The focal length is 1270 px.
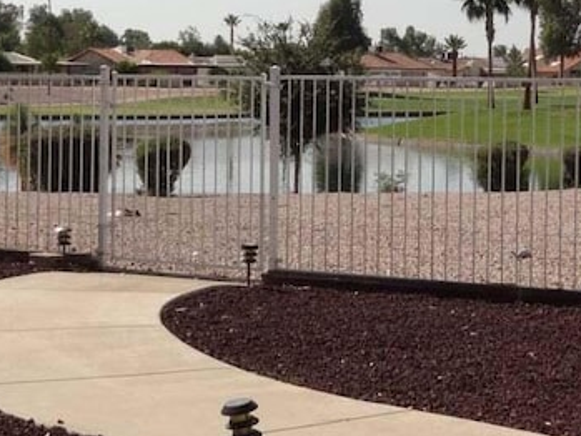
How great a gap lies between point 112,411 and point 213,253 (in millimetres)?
5313

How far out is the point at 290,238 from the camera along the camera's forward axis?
43.4 feet

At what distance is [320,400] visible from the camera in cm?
699

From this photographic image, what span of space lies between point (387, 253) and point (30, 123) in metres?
6.52

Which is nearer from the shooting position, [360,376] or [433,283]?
[360,376]

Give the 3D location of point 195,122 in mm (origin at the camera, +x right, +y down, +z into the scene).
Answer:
(-940, -951, 12632)

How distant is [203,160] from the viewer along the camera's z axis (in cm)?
1298

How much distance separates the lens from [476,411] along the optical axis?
673cm

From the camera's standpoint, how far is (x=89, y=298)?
10.0 meters

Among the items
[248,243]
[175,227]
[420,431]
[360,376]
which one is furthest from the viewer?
[175,227]

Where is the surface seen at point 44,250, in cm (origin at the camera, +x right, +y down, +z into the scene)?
(-240, 31, 1253)

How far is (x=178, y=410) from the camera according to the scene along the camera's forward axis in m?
6.78

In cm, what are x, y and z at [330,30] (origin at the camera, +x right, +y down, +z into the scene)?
(85, -397, 2683)

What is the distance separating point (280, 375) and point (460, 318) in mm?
1934

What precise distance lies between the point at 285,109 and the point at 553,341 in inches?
520

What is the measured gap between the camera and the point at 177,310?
9503mm

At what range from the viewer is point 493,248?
500 inches

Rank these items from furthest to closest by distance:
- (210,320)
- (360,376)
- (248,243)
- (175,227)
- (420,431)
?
(175,227)
(248,243)
(210,320)
(360,376)
(420,431)

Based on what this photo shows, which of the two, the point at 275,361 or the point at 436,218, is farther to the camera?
the point at 436,218

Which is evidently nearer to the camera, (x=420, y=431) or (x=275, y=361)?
(x=420, y=431)

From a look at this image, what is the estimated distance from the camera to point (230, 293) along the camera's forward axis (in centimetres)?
1009

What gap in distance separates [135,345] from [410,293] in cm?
259

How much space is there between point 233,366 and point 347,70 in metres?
19.0
